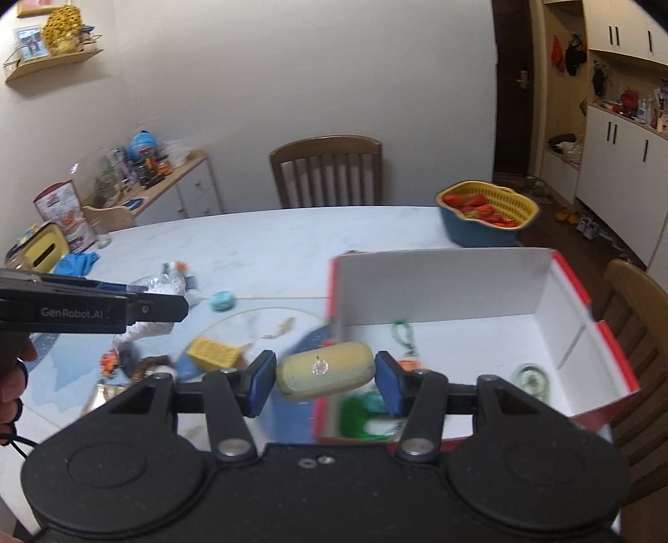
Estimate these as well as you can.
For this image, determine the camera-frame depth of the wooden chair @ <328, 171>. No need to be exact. It's about 1.26m away.
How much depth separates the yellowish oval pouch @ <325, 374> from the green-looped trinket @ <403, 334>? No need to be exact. Roughly 0.25m.
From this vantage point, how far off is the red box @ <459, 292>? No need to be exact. Somewhere near 0.36m.
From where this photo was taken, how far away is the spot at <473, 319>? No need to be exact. Roughly 0.38m from the viewpoint.
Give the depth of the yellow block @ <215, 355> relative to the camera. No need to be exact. Looks like 0.35m.
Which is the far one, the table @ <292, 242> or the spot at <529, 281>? The table @ <292, 242> is the farther one.
